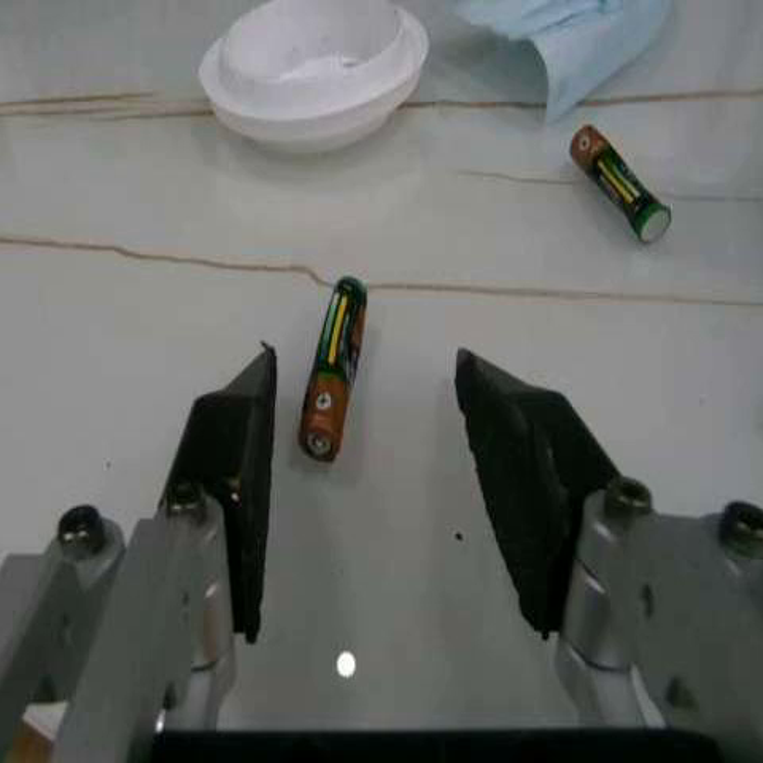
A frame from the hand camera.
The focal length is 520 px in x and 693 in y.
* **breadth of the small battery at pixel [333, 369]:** 1.1 cm
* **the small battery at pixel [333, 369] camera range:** 12.5 cm
